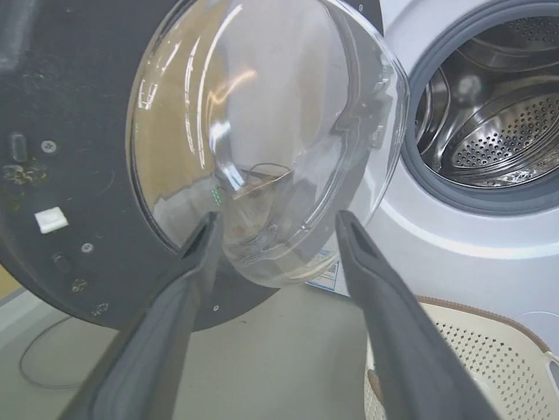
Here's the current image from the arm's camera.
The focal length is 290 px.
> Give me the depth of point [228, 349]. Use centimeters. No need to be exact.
I'd say 62 cm.
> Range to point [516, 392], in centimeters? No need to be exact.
48 cm.
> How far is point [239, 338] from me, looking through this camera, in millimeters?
I'd estimate 644 mm.
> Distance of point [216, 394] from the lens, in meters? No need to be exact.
0.54 m.
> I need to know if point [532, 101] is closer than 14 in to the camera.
no
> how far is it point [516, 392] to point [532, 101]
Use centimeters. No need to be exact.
Roughly 62 cm.
